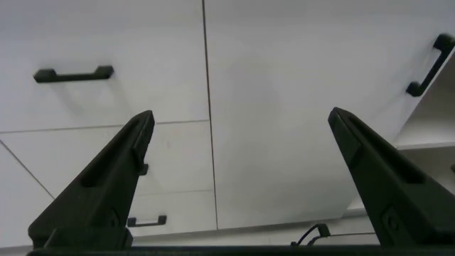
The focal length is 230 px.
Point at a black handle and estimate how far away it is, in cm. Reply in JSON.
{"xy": [46, 75], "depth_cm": 32.0}
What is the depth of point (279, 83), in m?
0.376
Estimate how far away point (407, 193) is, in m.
0.075
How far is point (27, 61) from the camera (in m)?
0.322
